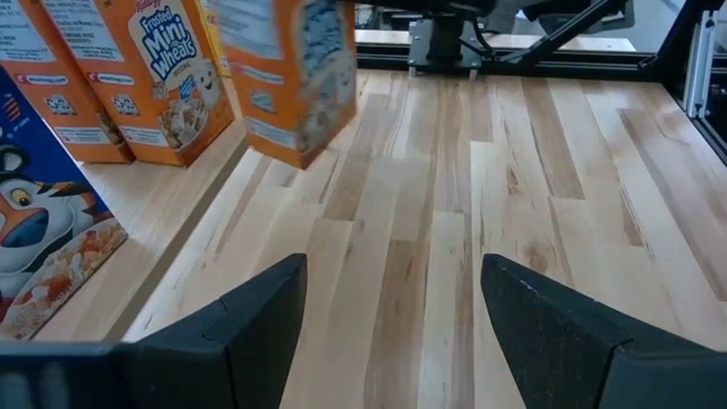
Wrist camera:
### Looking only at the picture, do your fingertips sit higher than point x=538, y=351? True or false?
true

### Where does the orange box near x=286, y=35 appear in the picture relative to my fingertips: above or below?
above

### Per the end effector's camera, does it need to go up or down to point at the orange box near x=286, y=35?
up

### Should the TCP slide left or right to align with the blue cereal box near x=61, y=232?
left

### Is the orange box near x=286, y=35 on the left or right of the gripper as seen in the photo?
left

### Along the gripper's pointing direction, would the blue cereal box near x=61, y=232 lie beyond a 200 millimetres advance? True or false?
false

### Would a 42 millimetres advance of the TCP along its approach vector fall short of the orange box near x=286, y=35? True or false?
true

